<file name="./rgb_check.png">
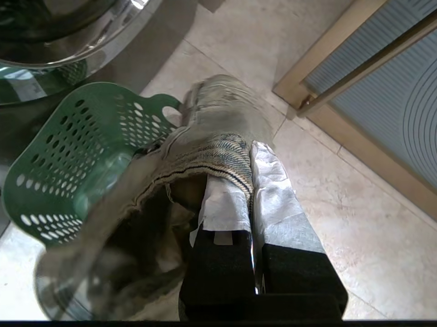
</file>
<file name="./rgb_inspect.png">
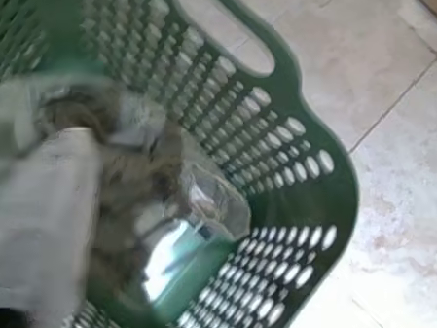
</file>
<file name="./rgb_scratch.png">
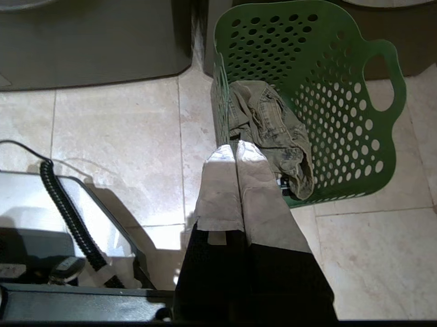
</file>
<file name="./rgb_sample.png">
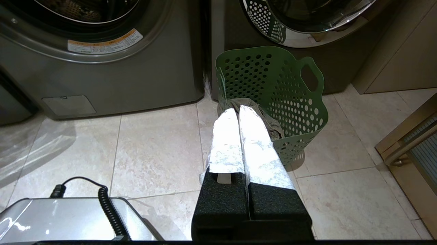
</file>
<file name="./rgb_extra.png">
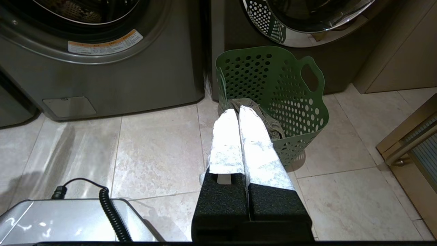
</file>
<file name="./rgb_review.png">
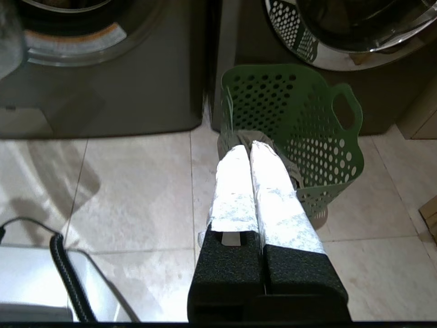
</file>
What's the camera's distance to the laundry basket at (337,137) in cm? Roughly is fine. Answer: 71 cm.
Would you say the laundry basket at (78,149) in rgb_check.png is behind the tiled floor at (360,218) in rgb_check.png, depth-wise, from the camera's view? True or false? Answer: False.
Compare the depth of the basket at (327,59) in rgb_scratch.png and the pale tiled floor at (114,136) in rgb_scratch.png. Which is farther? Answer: The pale tiled floor.
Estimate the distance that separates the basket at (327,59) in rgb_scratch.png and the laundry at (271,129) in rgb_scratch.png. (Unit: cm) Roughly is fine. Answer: 20 cm.
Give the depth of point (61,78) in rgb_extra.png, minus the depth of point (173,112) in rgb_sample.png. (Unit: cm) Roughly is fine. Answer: -24 cm.
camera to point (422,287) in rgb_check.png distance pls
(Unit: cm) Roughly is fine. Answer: 94 cm.
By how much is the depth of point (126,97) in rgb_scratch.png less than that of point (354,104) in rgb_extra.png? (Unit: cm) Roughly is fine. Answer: 26 cm.
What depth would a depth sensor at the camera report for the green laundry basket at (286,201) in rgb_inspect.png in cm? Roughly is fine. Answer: 66 cm.
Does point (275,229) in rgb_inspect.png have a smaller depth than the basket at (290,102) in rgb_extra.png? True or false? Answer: True.
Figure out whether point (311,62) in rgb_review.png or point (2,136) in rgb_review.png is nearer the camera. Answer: Point (311,62) in rgb_review.png.
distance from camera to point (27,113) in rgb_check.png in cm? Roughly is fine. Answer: 43 cm.
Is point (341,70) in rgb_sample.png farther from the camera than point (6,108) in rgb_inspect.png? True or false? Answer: True.
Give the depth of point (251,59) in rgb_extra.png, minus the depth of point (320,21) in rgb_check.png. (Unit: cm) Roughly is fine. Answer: -24 cm.
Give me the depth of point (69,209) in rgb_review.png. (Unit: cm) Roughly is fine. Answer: 85 cm.
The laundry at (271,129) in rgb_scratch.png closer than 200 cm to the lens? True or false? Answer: True.
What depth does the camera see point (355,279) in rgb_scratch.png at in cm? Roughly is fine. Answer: 75 cm.
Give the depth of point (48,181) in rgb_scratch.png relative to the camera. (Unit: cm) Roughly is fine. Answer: 48 cm.
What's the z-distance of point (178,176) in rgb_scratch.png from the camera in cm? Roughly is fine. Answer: 78 cm.
